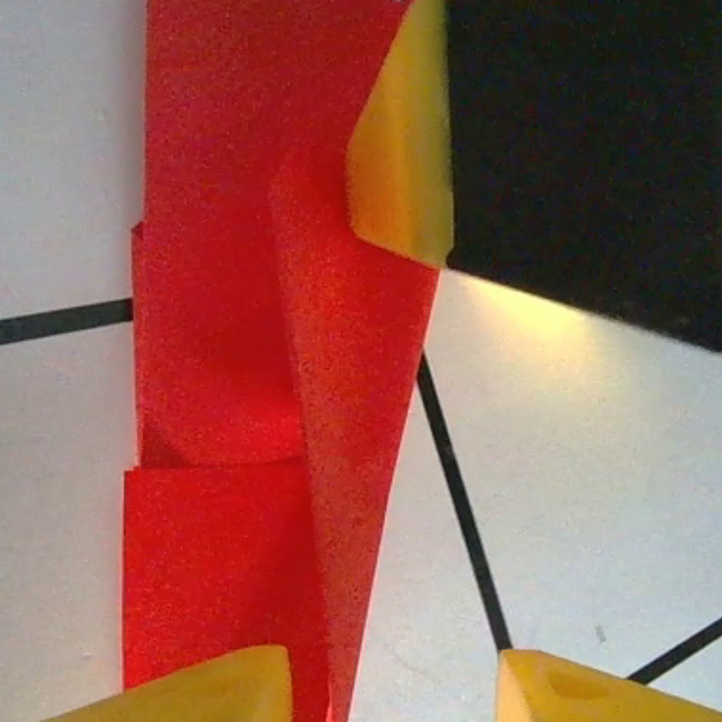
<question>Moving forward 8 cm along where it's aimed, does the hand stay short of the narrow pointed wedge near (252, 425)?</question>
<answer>no</answer>
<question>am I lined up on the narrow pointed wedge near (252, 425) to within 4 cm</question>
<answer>yes</answer>
